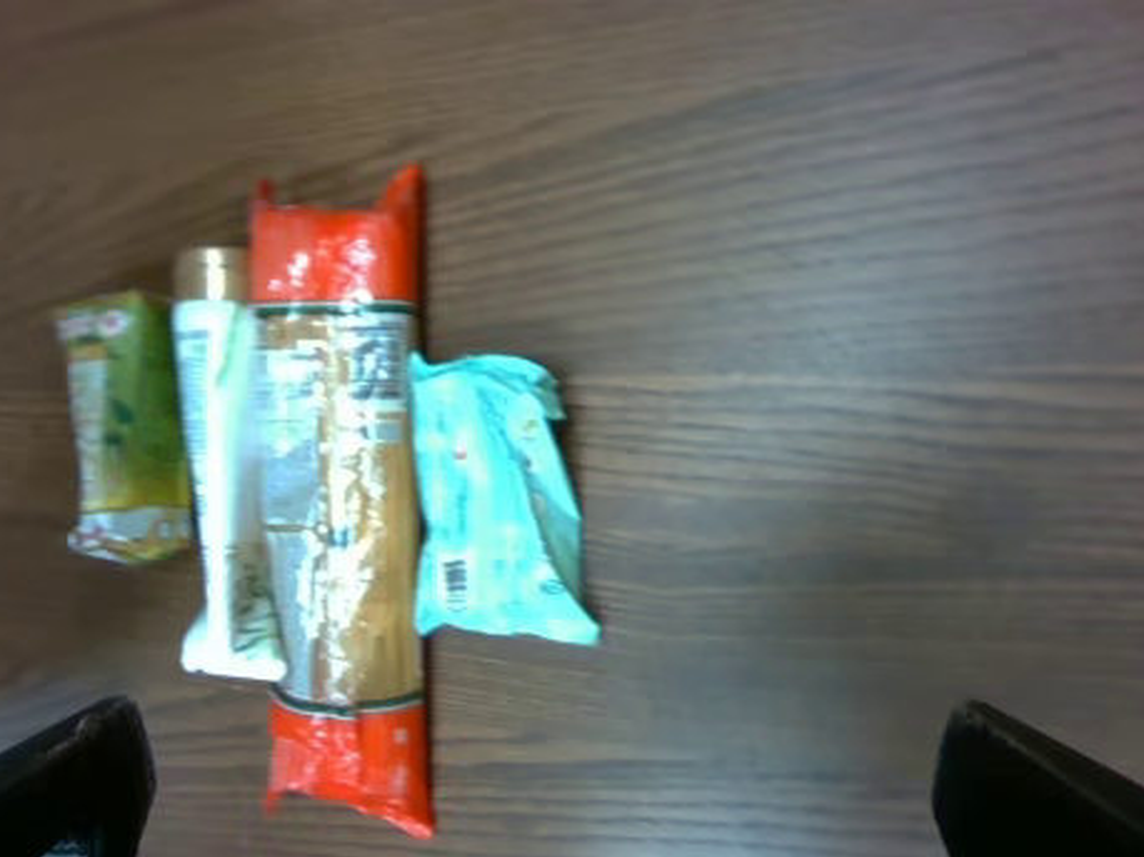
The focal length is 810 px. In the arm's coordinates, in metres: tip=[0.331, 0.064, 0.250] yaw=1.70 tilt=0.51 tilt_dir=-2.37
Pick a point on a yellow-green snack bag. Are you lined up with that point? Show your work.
Yellow-green snack bag: pixel (133, 528)
Going straight down, the gripper lands at: (740, 513)
Gap right in the picture ≈ -0.285 m
Gap up in the picture ≈ -0.013 m
Picture right, in the arm's axes = (cos(yaw), sin(yaw)) = (cos(1.70), sin(1.70)) = (-0.129, 0.992)
Picture up, in the arm's axes = (-sin(yaw), cos(yaw)) = (-0.992, -0.129)
Move = gap right × picture right + gap up × picture up = -0.285 × (-0.129, 0.992) + (-0.013) × (-0.992, -0.129) = (0.050, -0.281) m
Goal = tip + move = (0.331, 0.064) + (0.050, -0.281) = (0.381, -0.217) m
Length of the move = √(0.050² + (-0.281)²) = 0.285 m
Lined up (within 0.02 m)? 0.285 ≥ 0.02, so no
